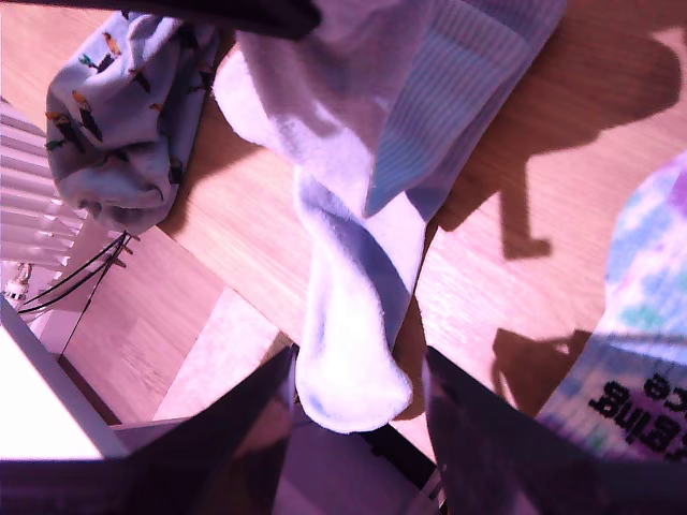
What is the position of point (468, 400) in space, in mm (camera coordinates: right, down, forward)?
(24, 29, 99)

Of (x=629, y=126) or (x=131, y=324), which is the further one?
(x=131, y=324)

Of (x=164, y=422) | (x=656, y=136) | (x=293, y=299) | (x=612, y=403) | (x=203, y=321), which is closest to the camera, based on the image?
(x=612, y=403)

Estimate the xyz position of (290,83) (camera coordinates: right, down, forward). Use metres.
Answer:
(-0.018, -0.053, 0.147)

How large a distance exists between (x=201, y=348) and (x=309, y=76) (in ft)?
3.994

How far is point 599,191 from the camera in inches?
8.26

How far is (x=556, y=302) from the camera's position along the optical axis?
0.212 metres

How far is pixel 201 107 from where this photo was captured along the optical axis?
31.0 centimetres

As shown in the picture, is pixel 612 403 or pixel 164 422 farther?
pixel 164 422

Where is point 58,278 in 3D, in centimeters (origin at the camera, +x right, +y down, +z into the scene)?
(-80.8, 5.0, 134.9)

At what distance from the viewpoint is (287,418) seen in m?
0.119

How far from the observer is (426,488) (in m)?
0.881

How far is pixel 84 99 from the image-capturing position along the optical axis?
277mm

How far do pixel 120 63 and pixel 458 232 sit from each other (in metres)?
0.207

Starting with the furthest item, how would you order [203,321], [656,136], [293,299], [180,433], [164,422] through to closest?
[203,321] > [164,422] > [293,299] > [656,136] > [180,433]

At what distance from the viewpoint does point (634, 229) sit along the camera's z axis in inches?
7.50

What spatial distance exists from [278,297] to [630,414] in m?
0.175

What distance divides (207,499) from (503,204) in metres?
0.189

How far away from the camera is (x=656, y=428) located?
0.569 feet

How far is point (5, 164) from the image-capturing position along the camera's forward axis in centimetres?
104.2

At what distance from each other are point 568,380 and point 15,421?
383 millimetres

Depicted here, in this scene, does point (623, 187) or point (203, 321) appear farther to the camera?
point (203, 321)

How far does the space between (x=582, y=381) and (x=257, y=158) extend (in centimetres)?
20.8
